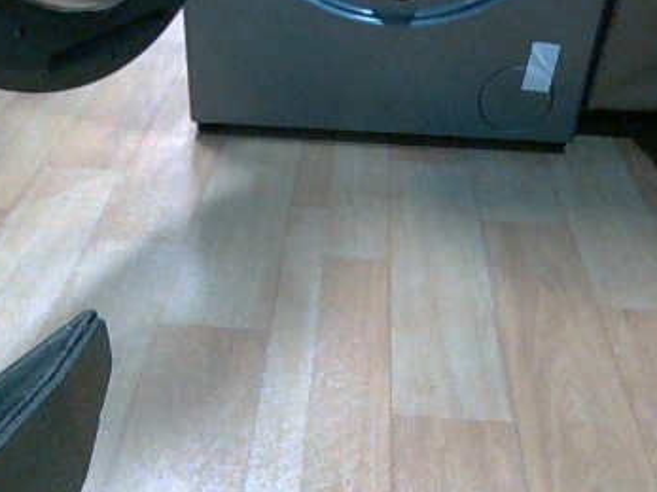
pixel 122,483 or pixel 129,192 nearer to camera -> pixel 122,483
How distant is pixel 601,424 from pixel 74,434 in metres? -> 0.783
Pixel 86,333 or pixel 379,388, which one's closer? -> pixel 86,333
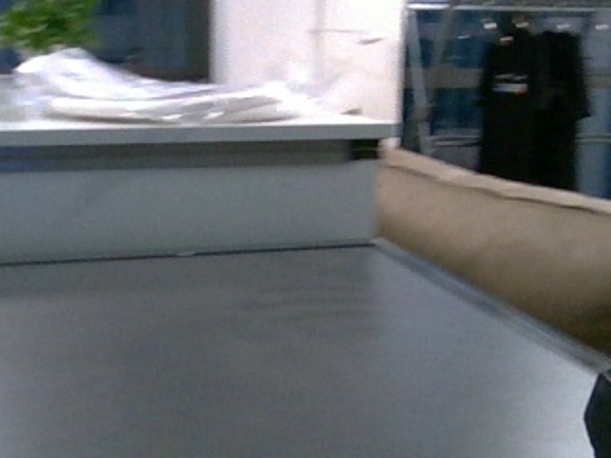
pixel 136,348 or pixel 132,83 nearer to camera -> pixel 136,348
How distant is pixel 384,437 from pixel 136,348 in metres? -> 0.190
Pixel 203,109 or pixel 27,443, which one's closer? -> pixel 27,443
